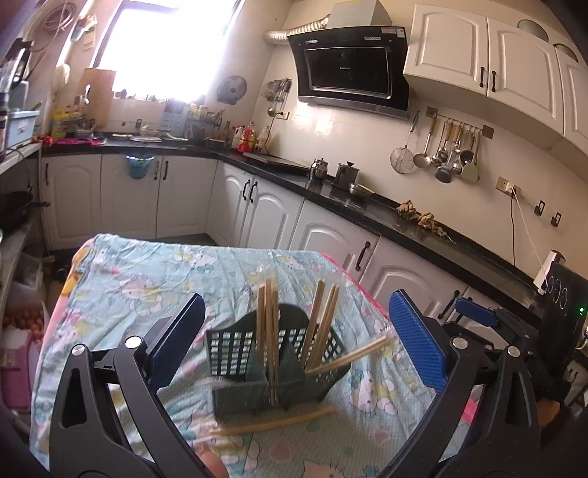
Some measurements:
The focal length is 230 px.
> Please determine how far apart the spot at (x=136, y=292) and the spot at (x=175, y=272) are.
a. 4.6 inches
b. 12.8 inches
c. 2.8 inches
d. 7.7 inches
a
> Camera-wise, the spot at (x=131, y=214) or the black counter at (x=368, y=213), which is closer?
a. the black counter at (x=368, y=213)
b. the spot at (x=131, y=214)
a
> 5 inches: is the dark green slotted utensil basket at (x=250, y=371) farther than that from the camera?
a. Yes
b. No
a
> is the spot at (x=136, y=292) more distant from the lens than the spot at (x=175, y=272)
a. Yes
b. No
b
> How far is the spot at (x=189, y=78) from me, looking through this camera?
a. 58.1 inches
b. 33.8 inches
a
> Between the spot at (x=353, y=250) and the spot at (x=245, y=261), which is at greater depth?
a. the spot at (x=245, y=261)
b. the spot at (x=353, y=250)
b
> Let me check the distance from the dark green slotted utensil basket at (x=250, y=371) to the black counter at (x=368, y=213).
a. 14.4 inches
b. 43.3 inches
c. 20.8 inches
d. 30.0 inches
d
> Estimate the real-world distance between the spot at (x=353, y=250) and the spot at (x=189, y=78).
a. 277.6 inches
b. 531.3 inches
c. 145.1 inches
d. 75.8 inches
d
